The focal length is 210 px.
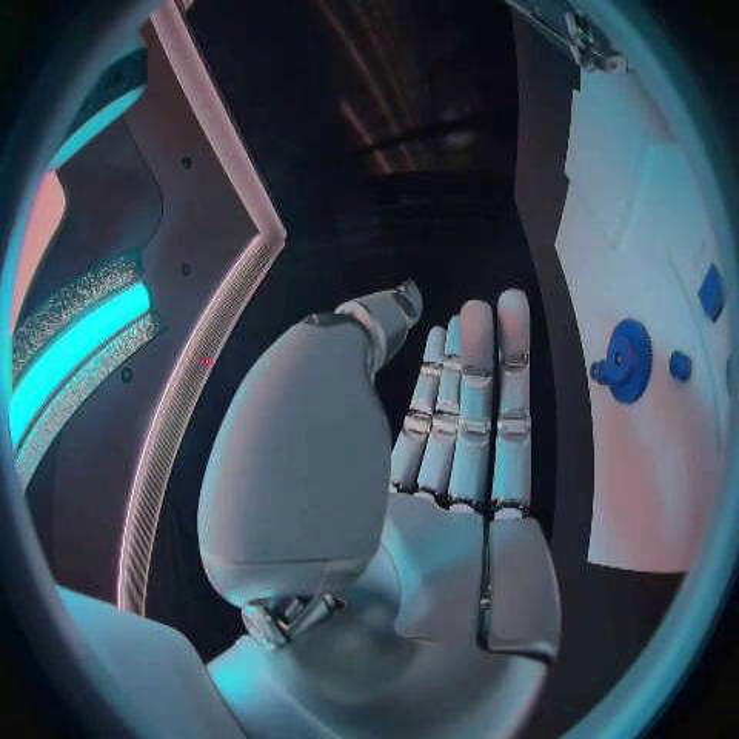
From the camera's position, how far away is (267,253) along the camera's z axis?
53.01 inches

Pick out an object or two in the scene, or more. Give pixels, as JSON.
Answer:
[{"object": "gear", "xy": [622, 362]}]
